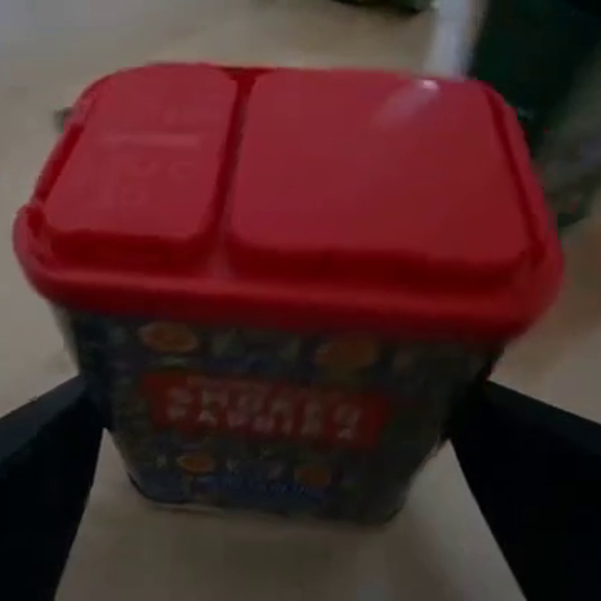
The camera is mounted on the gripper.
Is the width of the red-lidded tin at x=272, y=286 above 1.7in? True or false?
True.

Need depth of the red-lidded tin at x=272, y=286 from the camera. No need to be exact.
Depth: 6cm.

